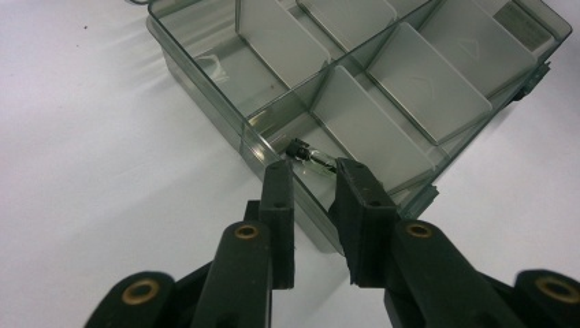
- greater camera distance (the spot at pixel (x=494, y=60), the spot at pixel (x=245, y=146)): spot at pixel (x=494, y=60)
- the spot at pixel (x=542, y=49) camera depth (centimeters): 18
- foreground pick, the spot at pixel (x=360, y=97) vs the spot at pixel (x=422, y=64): spot at pixel (x=360, y=97)
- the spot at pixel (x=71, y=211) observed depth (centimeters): 13
